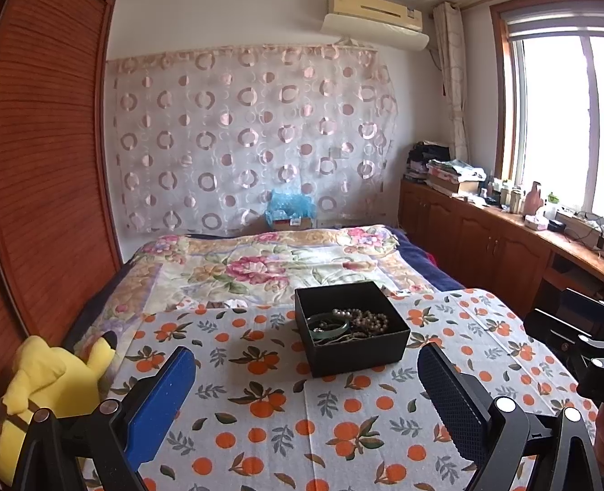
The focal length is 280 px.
Prompt: closest to cam between the orange-print cloth at (308, 436) and the spot at (335, 233)?
A: the spot at (335, 233)
B: the orange-print cloth at (308, 436)
Response: B: the orange-print cloth at (308, 436)

Prompt: What's the as-the-crow-flies distance from the orange-print cloth at (308, 436) to the floral quilt at (272, 269)?
A: 0.98 meters
B: 1.64 meters
C: 0.35 meters
D: 0.59 meters
Response: A: 0.98 meters

Prompt: How far off is the spot at (447, 144) from the spot at (335, 233)?
A: 1.43 meters
B: 1.02 meters
Response: A: 1.43 meters

Prompt: Which is more close to camera, the spot at (85, 346) or the floral quilt at (272, 269)?
A: the floral quilt at (272, 269)
B: the spot at (85, 346)
Response: B: the spot at (85, 346)

Prompt: So how far away from us is the spot at (201, 125) in this picture?
A: 0.96 meters
B: 1.85 meters
C: 0.49 meters
Response: B: 1.85 meters

Prompt: Checking: how far is the spot at (216, 206) from my camera right now?
A: 0.99 meters
B: 4.46 meters
C: 2.10 meters
D: 0.47 meters
Response: C: 2.10 meters

Prompt: Please determine how far apart the spot at (295, 68) and the spot at (201, 125) are.
A: 1.43 meters
B: 0.83 meters
C: 2.48 meters
D: 0.48 meters
Response: B: 0.83 meters

